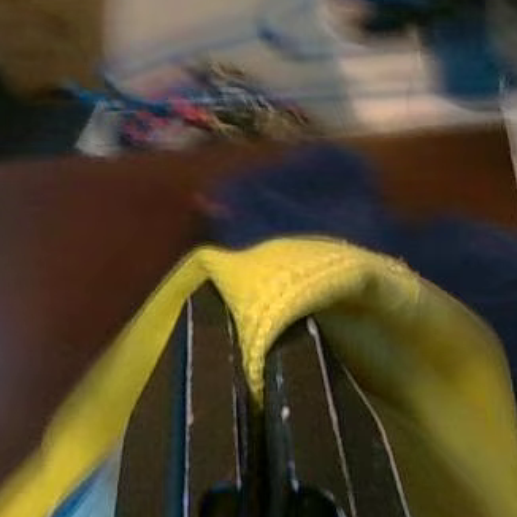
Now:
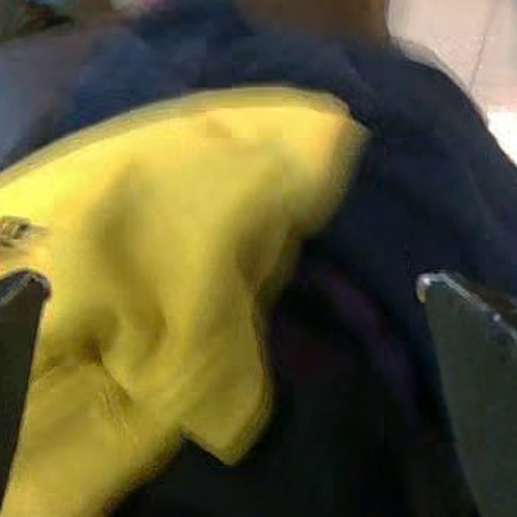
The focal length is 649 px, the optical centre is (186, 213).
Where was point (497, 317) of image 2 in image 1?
on the gripper
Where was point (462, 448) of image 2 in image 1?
on the gripper
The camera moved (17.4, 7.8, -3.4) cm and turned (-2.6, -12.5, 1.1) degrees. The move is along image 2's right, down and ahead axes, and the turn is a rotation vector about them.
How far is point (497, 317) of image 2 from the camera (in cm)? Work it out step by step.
Match in image 1: it moves with the camera, so can't triangulate
Depth ~ 8.9 cm
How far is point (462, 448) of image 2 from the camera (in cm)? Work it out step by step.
Match in image 1: it moves with the camera, so can't triangulate
Depth ~ 9.5 cm
